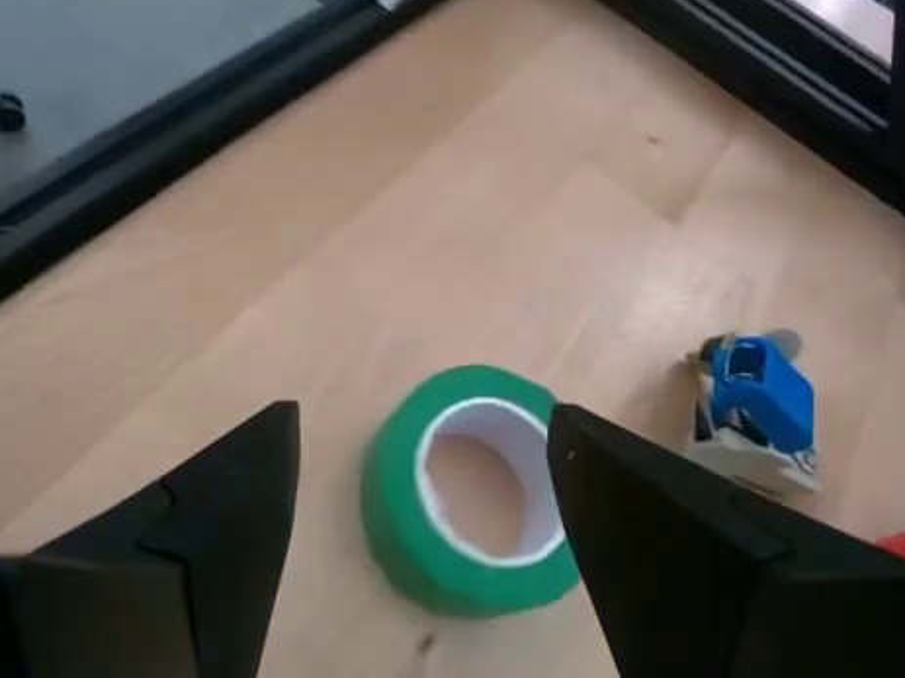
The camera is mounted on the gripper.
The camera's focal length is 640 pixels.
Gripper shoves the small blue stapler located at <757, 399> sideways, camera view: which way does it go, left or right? Right
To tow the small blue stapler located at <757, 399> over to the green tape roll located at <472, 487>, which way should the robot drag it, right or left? Left
